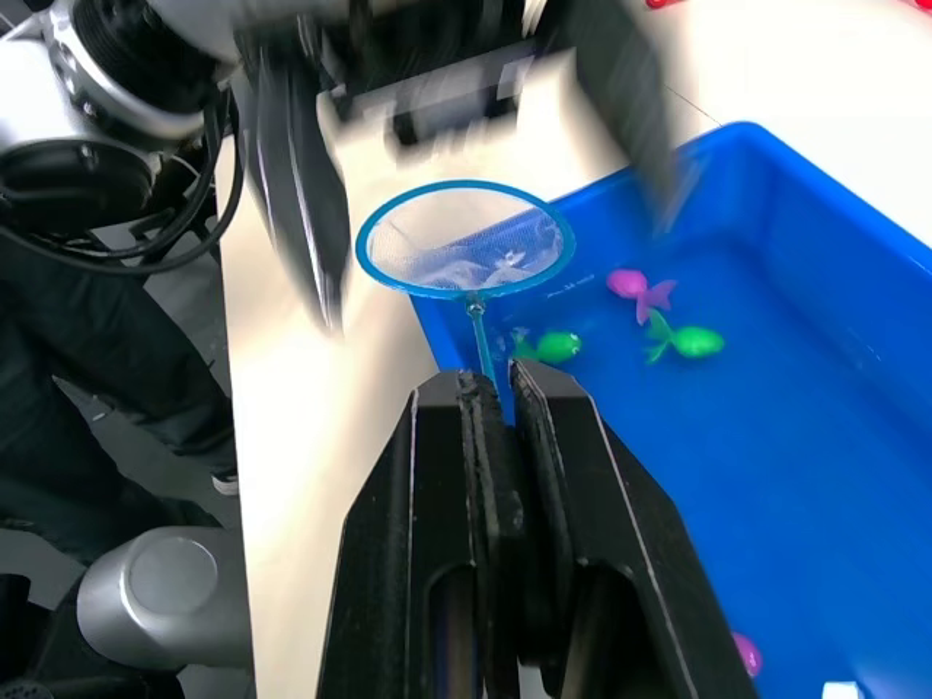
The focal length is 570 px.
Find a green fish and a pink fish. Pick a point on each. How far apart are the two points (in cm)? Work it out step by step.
Green fish: at (693, 342), depth ≈ 28.1 cm
Pink fish: at (626, 283), depth ≈ 30.4 cm
Offset in the image plane ≈ 4.1 cm
Depth offset = 30.4 - 28.1 = 2.3 cm
Straight-line distance = sqrt(offset in the image plane^2 + depth offset^2) = sqrt(4.1^2 + 2.3^2) = 4.7 cm
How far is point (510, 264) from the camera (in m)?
0.197
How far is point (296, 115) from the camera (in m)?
0.132
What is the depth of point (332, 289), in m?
0.134
